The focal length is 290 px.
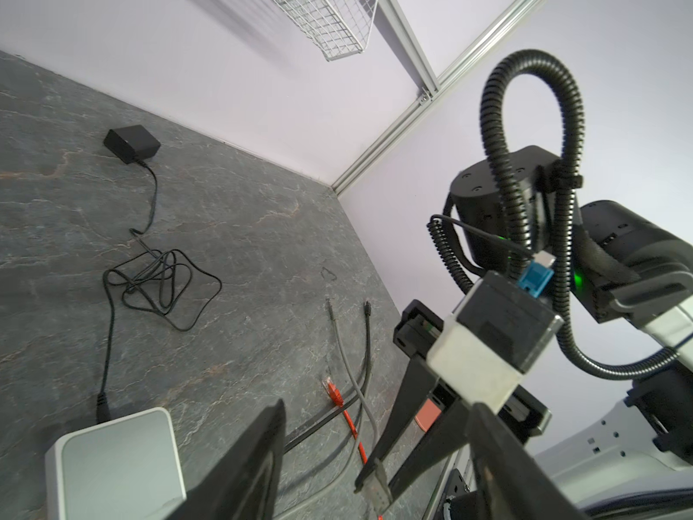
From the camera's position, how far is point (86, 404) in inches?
9.94

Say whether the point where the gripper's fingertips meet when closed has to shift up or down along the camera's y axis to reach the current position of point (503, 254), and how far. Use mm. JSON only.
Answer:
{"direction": "up", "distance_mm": 53}

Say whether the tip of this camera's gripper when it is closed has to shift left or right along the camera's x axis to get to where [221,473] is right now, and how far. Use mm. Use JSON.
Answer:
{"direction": "left", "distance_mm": 35}

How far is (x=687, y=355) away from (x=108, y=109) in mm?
708

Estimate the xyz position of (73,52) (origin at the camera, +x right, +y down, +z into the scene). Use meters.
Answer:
(-0.362, -0.259, 0.419)

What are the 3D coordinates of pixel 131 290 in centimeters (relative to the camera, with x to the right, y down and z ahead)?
(-22.1, 2.9, 32.4)

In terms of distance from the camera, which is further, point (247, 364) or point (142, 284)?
point (247, 364)

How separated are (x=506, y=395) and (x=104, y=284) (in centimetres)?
36.0

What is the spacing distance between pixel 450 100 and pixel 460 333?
2.810 feet

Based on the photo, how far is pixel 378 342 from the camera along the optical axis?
61.9 cm

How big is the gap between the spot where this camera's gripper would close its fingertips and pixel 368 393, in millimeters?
447

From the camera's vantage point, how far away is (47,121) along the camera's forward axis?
0.36 metres

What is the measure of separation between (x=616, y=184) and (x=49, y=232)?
0.95 m

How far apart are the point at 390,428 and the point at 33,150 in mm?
434

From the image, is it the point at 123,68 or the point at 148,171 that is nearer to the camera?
the point at 148,171

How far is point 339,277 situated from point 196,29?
0.46 m

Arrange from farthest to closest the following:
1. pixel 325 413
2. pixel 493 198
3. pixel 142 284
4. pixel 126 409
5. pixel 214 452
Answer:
pixel 325 413
pixel 142 284
pixel 214 452
pixel 126 409
pixel 493 198

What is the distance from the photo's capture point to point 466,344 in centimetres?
11.0

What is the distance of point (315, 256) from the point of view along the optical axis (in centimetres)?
62.4

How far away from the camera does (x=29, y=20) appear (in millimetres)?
379

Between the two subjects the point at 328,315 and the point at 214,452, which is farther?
the point at 328,315

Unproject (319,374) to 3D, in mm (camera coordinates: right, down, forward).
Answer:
(-37, 161, 448)

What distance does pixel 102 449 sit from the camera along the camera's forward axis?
0.745 ft

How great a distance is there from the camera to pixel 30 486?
0.21 meters

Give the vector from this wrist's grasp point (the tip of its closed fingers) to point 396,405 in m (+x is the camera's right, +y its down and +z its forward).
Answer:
(0.023, 0.032, 0.080)

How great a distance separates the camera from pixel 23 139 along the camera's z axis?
332 mm

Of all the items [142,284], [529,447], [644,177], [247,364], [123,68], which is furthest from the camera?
[529,447]
